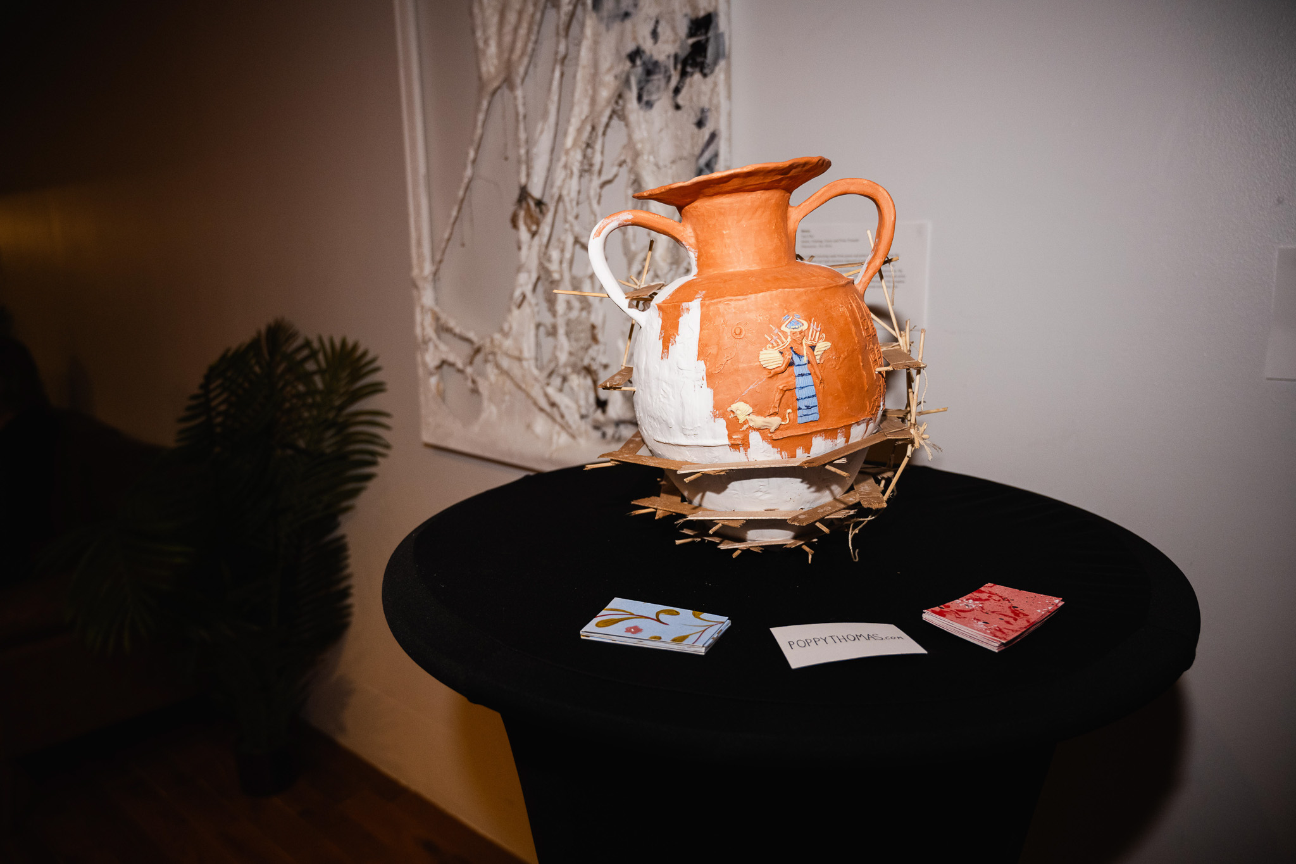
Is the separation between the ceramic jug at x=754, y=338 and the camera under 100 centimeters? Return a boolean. true
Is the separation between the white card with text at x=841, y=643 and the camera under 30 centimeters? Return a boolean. false
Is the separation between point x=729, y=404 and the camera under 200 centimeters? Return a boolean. true
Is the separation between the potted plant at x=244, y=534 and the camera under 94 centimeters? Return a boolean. false
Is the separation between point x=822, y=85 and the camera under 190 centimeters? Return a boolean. true
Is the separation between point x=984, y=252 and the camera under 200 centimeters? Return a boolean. true
